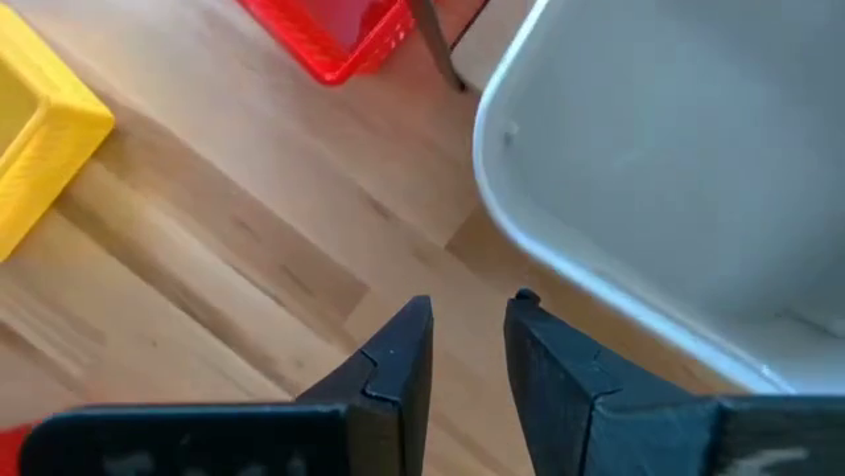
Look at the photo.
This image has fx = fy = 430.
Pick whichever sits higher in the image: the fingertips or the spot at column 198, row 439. the fingertips
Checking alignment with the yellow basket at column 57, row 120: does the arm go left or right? left
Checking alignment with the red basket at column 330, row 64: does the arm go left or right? left
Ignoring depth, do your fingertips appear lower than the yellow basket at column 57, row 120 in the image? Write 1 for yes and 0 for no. 1
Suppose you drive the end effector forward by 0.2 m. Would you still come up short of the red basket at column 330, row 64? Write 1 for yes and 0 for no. 0
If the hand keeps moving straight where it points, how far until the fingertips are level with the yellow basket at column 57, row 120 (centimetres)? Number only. 12.6
